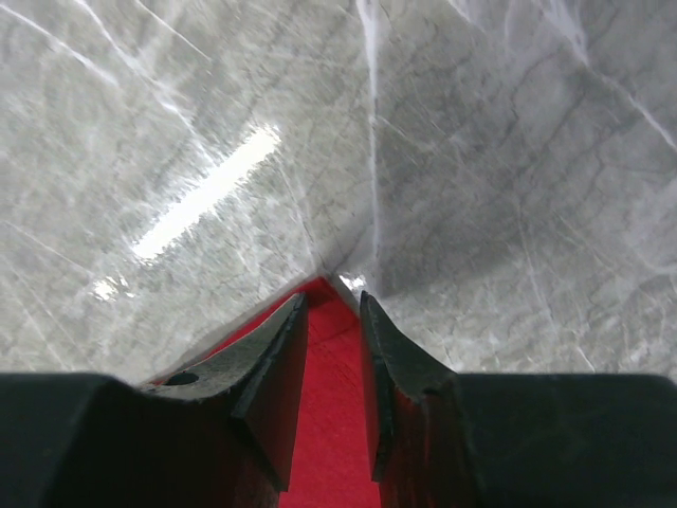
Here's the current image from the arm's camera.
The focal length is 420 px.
[INFO] Euclidean distance to the red cloth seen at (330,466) from fingertips: 3.8 inches
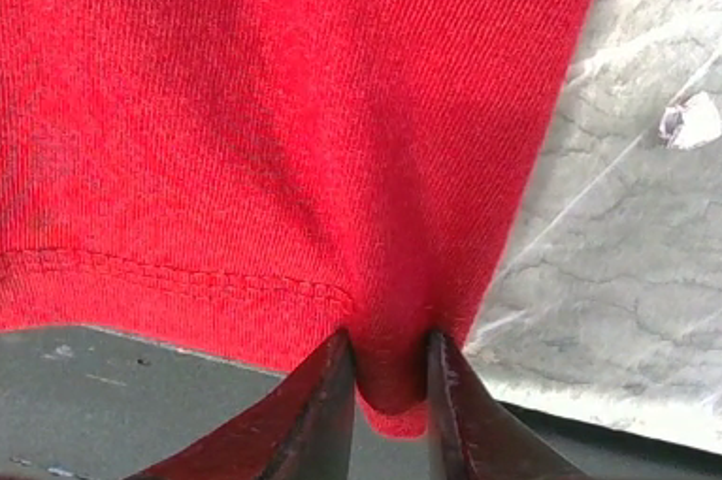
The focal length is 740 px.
[INFO] Euclidean distance to the red cloth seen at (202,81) from fingertips: 2.5 inches
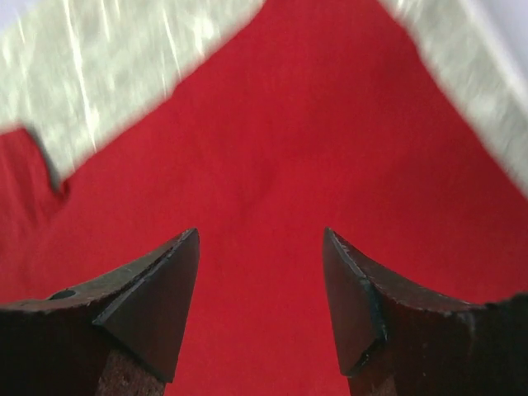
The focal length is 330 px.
[INFO] Euclidean distance to the red cloth seen at (316,124) from fingertips: 7.1 inches
